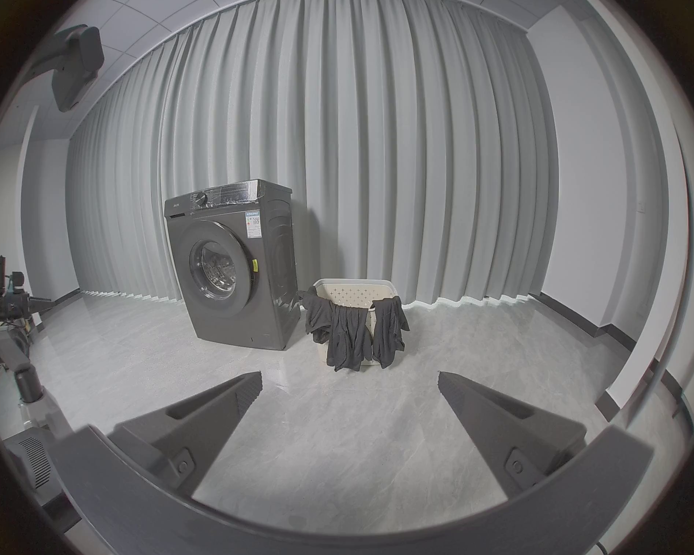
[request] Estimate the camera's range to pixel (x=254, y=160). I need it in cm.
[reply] roughly 111.7 centimeters
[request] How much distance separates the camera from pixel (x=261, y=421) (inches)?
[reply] roughly 22.2 inches
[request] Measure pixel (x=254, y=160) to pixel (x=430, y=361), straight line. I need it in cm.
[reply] roughly 164.5 centimeters
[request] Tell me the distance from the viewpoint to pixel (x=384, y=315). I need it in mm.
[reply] roughly 717 millimeters
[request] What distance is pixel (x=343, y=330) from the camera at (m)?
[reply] roughly 0.733 meters
